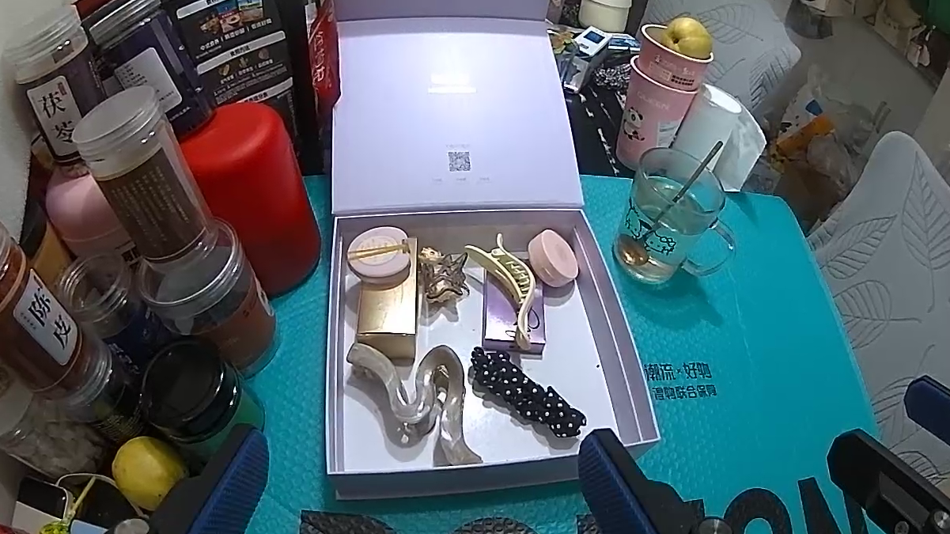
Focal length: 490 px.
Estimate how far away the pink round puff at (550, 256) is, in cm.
42.4
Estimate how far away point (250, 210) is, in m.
0.344
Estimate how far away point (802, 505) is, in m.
0.296
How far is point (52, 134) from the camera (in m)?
0.250
